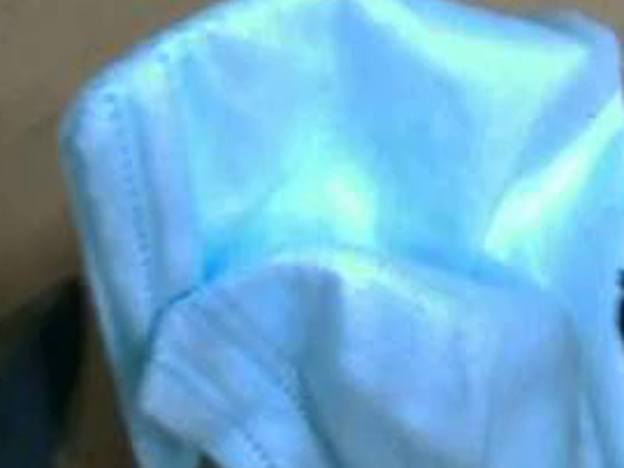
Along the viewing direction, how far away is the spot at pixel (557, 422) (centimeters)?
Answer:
13.4cm.
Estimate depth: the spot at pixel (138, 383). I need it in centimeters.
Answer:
12.2cm.
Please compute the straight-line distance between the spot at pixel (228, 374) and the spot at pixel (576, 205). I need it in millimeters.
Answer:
81mm.
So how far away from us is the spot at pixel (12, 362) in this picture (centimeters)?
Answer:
9.4cm.
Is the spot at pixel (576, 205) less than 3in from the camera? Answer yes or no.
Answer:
No.
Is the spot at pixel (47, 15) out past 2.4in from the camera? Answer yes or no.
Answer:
Yes.
